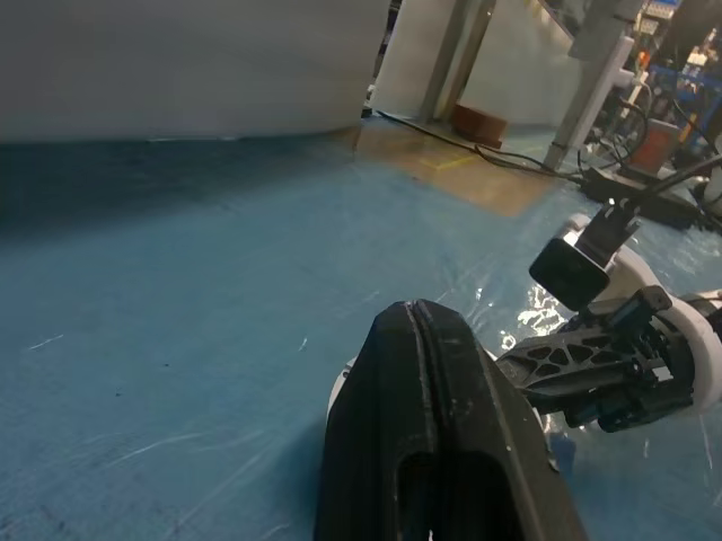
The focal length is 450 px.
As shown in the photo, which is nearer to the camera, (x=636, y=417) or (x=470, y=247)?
(x=636, y=417)

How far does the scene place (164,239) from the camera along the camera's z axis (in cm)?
33.6

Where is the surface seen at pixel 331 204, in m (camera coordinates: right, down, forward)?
(-0.031, -0.075, 0.486)

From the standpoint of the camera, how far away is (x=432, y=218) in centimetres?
52.4

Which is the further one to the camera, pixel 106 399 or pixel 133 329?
pixel 133 329

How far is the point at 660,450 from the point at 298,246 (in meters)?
0.292

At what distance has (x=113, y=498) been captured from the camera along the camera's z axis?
16.1 centimetres

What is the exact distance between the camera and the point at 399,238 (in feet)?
1.454

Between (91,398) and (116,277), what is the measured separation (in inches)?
4.14

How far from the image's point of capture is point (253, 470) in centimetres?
18.6

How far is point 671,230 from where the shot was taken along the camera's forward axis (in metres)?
0.794

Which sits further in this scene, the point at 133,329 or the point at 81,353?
the point at 133,329

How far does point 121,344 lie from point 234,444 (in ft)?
0.286

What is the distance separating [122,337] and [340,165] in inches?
17.71

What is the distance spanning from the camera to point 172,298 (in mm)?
274

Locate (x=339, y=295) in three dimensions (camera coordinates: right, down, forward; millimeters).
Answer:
(-15, 17, 324)

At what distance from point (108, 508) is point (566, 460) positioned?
0.216 metres

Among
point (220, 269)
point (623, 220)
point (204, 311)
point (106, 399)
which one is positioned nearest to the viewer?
point (106, 399)

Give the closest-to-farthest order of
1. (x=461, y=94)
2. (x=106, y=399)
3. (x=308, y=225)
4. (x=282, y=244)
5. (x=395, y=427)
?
(x=395, y=427)
(x=106, y=399)
(x=282, y=244)
(x=308, y=225)
(x=461, y=94)

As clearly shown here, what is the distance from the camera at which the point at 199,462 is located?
18.2 cm

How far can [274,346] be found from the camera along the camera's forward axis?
0.846 ft

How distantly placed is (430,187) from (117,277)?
45.5 cm

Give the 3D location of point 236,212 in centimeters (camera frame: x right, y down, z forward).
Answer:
(-11.5, -5.6, 41.1)
